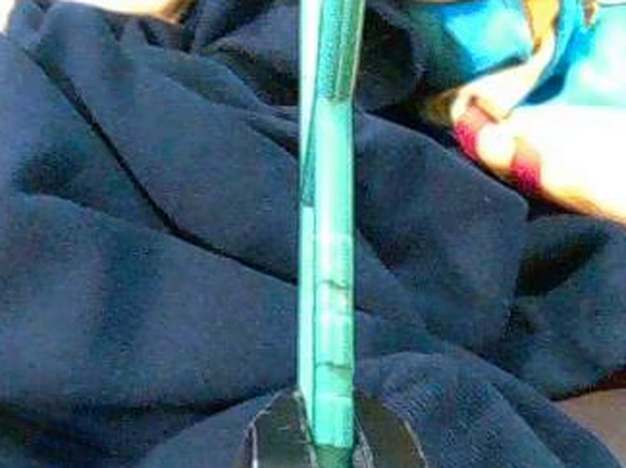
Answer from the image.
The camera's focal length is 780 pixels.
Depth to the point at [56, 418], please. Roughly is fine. Depth: 0.19 metres.
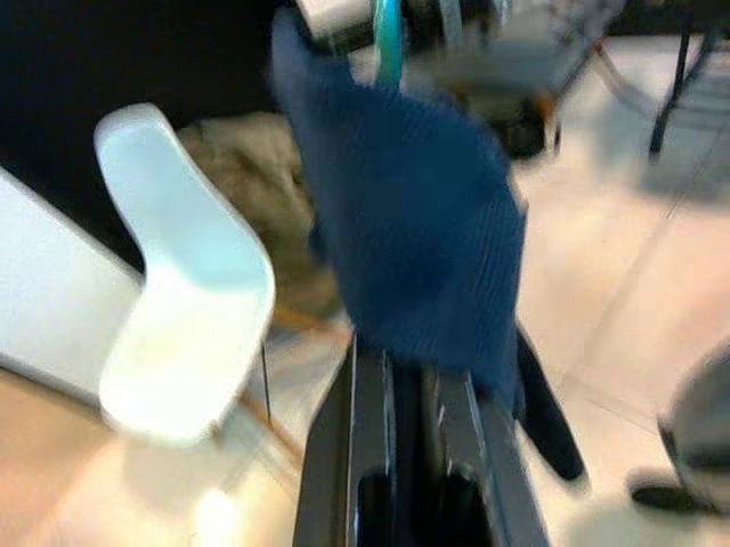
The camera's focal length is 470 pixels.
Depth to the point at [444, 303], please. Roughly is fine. Depth: 0.08 metres.
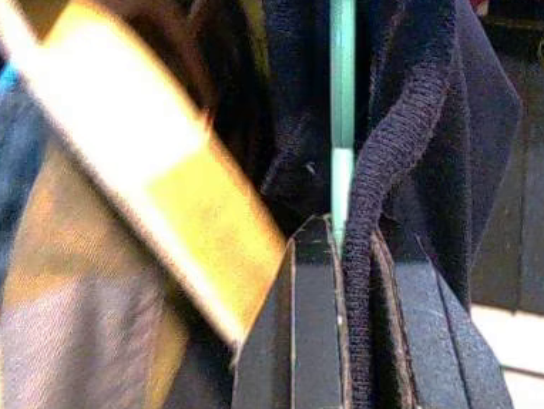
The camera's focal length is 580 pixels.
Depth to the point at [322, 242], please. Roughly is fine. Depth: 0.09 metres.
